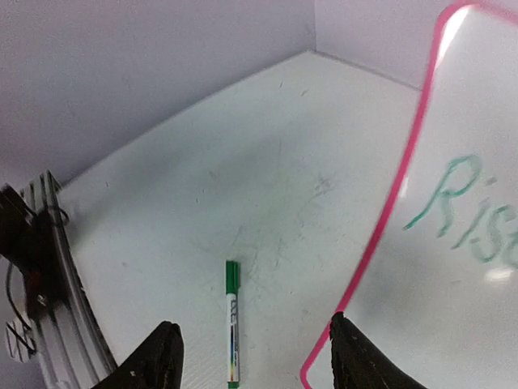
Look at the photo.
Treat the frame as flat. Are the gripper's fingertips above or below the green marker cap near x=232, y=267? below
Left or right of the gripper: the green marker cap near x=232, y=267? left
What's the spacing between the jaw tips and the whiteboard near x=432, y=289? ~10.1 cm
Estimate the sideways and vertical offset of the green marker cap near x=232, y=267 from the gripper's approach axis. left by 2.4 cm and down by 12.1 cm
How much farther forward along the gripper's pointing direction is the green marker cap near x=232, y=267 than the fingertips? ~18.0 cm
